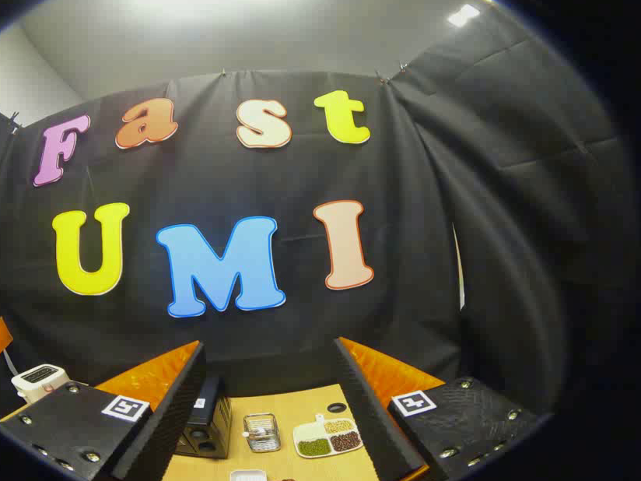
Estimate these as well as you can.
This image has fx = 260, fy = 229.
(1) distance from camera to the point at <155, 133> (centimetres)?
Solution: I'd estimate 61.9 centimetres.
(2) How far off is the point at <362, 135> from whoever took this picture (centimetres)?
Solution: Somewhere near 85.8 centimetres.
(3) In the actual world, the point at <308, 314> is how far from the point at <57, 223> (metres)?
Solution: It comes to 0.902 metres.
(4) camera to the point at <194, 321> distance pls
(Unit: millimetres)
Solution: It's about 624 millimetres away.
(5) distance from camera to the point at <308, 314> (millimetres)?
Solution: It's roughly 731 millimetres from the lens.
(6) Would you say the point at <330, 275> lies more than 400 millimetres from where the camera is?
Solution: yes
